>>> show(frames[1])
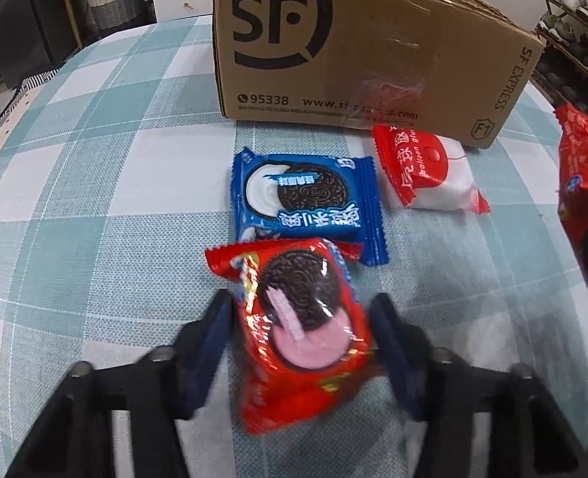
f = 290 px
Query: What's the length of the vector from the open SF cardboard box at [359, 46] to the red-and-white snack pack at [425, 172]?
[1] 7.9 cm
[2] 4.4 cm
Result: 1
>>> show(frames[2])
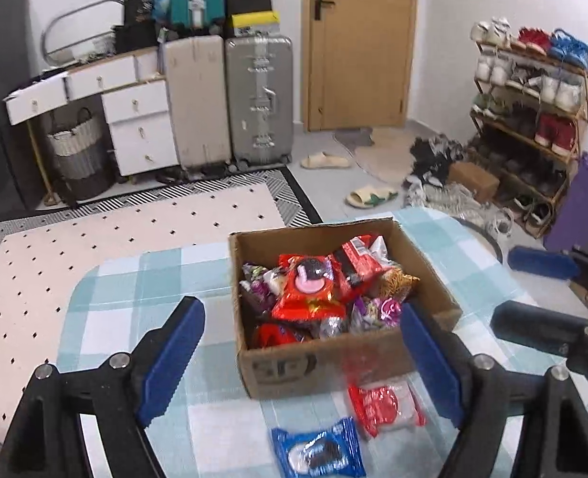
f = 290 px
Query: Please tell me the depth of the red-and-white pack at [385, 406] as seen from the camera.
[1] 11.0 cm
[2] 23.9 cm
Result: 2
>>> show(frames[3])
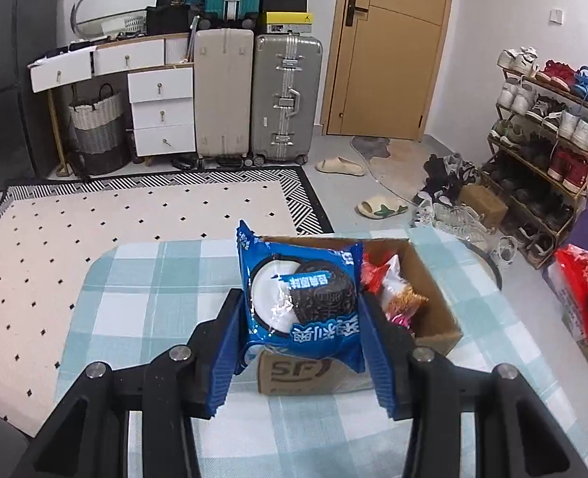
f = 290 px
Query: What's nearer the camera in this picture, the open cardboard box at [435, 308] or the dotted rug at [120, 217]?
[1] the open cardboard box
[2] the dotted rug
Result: 1
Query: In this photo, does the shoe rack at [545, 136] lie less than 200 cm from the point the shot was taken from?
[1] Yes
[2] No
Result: 1
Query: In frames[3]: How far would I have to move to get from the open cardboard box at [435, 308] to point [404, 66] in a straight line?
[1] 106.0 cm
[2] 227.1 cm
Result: 2
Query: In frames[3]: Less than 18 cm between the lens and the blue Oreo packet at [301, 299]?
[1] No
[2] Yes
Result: 2
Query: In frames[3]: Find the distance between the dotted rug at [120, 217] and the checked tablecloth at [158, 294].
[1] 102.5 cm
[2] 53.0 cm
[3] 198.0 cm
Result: 1
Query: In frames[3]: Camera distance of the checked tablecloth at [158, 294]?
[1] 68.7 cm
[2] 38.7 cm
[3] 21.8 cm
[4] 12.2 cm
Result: 2
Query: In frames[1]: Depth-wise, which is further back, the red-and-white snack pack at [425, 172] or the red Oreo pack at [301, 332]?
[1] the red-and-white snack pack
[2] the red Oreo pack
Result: 1
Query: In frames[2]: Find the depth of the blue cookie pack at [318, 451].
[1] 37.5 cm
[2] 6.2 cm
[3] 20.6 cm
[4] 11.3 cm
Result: 3
